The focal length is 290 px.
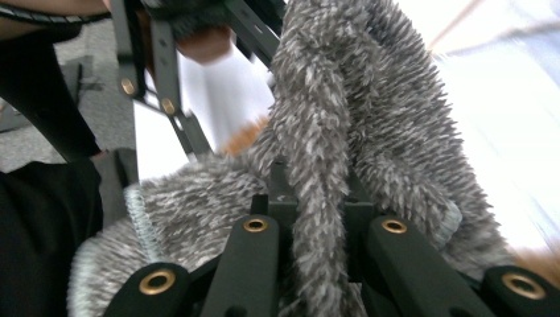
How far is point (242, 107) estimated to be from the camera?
0.932 feet

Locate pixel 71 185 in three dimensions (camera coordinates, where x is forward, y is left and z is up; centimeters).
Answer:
(34.3, 25.1, -3.3)

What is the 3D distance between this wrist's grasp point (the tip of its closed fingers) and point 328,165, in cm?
3.4

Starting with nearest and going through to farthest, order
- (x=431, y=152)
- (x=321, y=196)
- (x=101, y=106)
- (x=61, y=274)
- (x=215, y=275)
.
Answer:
1. (x=215, y=275)
2. (x=321, y=196)
3. (x=431, y=152)
4. (x=61, y=274)
5. (x=101, y=106)

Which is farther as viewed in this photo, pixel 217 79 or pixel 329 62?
pixel 217 79

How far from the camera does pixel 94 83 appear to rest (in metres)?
1.229

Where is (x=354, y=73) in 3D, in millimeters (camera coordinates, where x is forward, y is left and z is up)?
(94, -25, 28)

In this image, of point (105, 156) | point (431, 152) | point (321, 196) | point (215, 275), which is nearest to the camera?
point (215, 275)

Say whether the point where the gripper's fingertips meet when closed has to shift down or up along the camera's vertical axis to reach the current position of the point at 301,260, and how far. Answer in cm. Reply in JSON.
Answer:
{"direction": "down", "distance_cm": 1.9}

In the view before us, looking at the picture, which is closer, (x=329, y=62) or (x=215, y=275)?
(x=215, y=275)

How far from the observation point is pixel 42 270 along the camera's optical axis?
256mm

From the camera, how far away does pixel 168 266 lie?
0.200 feet

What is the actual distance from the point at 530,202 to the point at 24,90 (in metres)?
0.560

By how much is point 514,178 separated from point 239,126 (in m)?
0.240

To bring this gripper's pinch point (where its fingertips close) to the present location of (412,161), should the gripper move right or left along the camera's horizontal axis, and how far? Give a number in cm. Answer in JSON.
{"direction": "right", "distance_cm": 3.6}

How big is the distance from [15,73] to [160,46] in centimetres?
32.4

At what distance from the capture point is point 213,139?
268 mm

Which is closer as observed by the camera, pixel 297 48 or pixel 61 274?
pixel 297 48

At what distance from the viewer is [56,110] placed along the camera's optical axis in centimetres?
41.3

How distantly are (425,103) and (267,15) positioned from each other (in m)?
0.111

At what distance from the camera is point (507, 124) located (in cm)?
26.1

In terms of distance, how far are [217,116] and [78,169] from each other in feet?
0.741

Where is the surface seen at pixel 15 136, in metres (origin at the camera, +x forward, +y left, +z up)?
(1.094, 1.016, 0.084)

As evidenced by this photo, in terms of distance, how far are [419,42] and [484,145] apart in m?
0.192

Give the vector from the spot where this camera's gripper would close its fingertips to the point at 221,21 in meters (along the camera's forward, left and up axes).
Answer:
(0.059, 0.044, 0.089)

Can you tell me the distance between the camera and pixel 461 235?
0.097 meters

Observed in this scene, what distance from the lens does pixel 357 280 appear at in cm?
7.3
